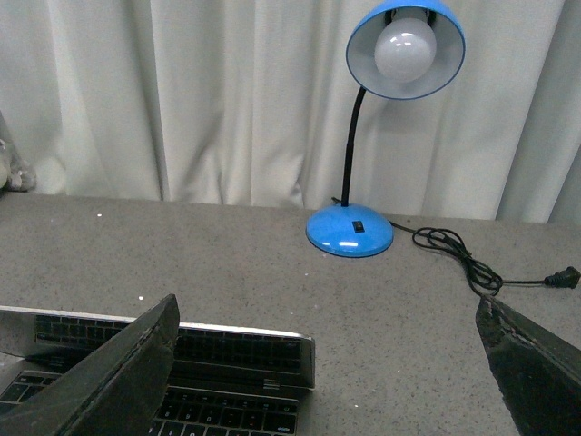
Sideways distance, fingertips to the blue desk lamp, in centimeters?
right by 10.6 cm
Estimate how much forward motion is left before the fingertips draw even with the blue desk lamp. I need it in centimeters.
32.3 cm
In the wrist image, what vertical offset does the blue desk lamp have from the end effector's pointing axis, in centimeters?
up by 4.0 cm
